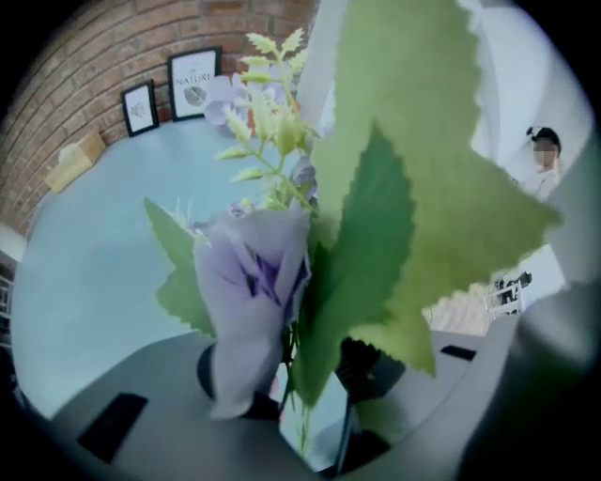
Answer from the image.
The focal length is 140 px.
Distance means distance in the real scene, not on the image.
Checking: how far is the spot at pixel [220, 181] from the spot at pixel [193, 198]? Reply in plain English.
The Euclidean distance from the spot at pixel [220, 181] to the spot at pixel [193, 198] measures 4.9 centimetres.
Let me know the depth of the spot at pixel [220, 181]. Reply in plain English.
Looking through the camera, the spot at pixel [220, 181] is about 19.9 centimetres away.
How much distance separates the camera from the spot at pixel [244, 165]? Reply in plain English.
The distance between the lens and the spot at pixel [244, 165] is 22.5 centimetres.
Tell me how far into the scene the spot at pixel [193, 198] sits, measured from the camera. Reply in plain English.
The scene depth at the spot at pixel [193, 198] is 17.7 centimetres.
